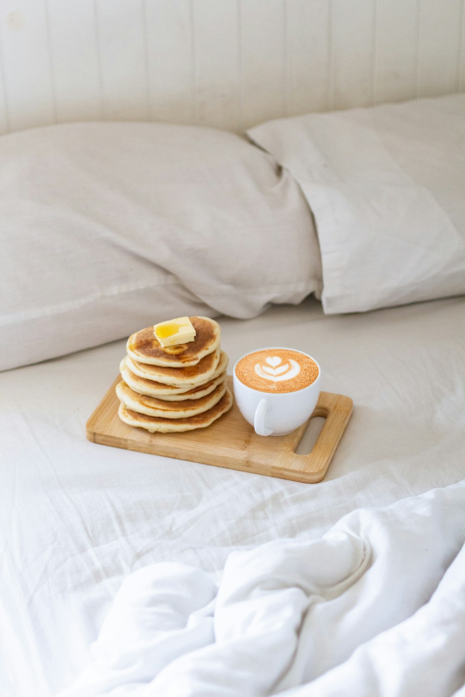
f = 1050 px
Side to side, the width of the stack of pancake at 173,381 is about 12.6 centimeters.
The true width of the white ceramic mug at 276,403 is 9.7 centimeters.
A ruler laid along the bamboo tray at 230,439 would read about 28.0 centimeters.
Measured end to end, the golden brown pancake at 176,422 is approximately 12.0 centimeters.
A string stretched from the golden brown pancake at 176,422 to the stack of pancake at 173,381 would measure 5.4 centimeters.
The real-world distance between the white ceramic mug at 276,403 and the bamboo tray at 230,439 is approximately 7.8 centimeters.
